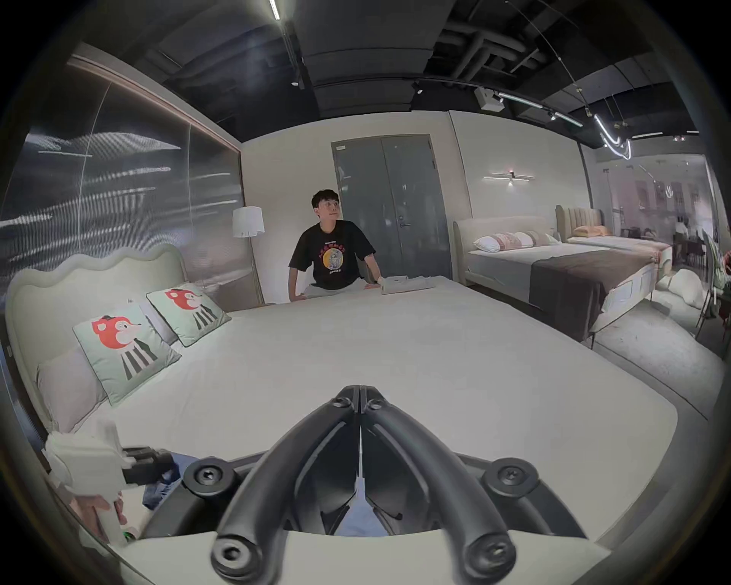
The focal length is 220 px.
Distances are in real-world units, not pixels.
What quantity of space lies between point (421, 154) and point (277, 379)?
3.244 m

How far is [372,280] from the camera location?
63.94 inches

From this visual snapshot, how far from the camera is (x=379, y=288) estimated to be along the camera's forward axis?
4.482 ft

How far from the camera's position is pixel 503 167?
8.687 ft

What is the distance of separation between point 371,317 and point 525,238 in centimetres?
277.0

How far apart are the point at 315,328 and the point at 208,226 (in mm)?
1939

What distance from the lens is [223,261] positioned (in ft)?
6.818

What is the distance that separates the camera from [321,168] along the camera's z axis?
2.640 metres

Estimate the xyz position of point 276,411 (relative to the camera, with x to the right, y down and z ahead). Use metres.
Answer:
(-0.194, 0.254, 0.400)

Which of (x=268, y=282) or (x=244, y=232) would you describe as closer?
(x=244, y=232)

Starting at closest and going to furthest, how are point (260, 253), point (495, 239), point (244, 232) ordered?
point (244, 232) < point (495, 239) < point (260, 253)

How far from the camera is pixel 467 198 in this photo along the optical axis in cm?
278.9

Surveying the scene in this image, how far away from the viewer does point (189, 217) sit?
1510 mm

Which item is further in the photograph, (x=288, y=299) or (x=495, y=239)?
(x=288, y=299)

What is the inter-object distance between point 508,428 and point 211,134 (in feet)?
11.040

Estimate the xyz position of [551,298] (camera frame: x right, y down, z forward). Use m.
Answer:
(1.420, 0.038, 1.250)

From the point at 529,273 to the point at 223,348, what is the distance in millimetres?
2180

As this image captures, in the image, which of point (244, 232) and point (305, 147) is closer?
point (244, 232)

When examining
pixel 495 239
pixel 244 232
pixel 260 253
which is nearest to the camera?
pixel 244 232

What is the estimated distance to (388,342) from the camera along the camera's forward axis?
645mm

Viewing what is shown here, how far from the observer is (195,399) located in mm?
431

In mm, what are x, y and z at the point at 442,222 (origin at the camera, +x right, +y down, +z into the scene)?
(1099, -1014, 2876)

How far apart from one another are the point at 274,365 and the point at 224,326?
74.4 cm
